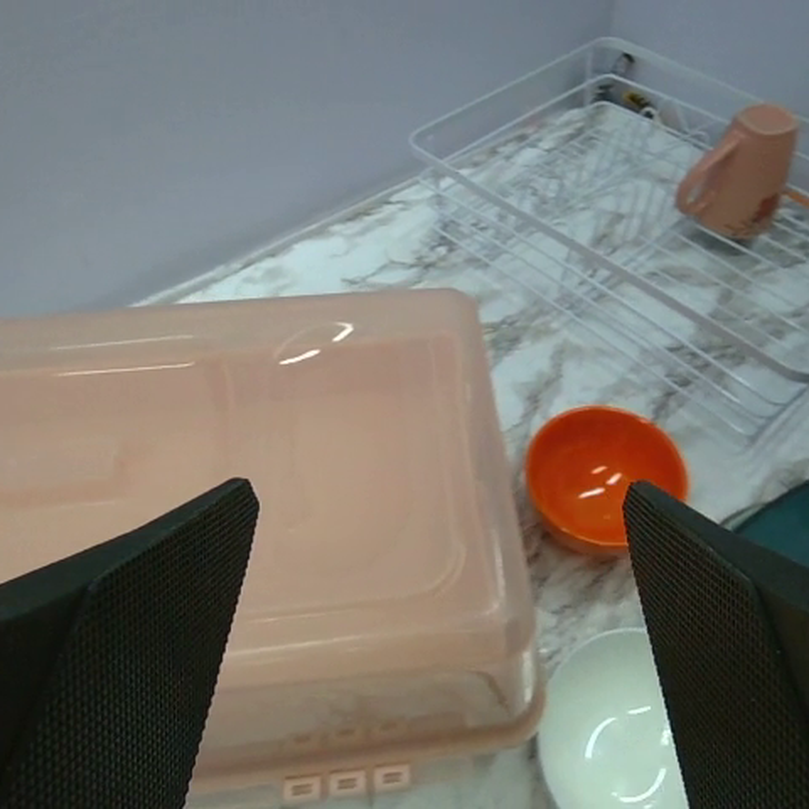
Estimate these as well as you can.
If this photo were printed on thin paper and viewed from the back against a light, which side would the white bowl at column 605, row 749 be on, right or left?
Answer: Left
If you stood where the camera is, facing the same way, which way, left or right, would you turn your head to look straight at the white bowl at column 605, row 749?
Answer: Right
